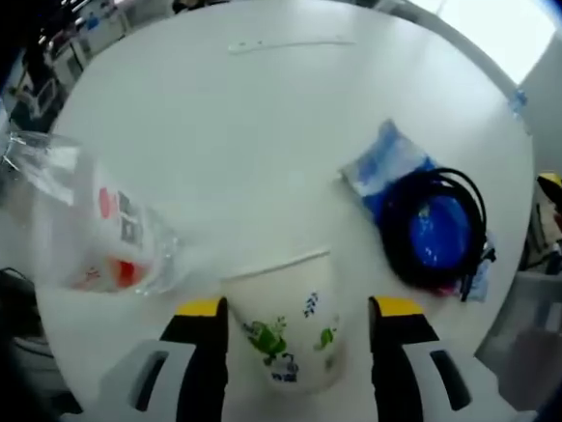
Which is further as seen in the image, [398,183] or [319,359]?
[398,183]

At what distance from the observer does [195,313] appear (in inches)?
3.46

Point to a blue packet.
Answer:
(390, 169)

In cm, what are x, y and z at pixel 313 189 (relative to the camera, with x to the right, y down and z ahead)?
(2.8, -1.9, 17.9)

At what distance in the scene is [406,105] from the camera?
246mm

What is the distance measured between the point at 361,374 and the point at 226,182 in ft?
0.677

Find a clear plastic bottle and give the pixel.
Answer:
[86, 237]

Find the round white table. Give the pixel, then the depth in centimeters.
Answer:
(250, 111), 21.1 centimeters

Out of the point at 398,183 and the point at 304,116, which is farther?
the point at 304,116

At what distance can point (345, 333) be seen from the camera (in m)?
0.136

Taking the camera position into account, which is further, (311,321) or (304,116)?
(304,116)

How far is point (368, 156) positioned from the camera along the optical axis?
16.9cm

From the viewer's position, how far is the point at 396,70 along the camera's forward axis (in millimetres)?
295

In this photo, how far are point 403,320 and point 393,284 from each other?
0.096 m

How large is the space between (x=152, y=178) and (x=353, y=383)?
0.870 ft

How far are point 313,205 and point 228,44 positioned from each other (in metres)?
0.353

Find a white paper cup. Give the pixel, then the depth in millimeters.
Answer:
(284, 323), 85 millimeters

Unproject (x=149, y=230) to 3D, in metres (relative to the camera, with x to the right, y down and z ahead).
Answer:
(-0.068, 0.010, 0.089)

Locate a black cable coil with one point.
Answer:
(429, 222)

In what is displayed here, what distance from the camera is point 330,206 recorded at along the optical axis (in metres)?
0.174

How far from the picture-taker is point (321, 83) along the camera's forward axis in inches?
9.53

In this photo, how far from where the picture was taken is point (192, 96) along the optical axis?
22.1 cm
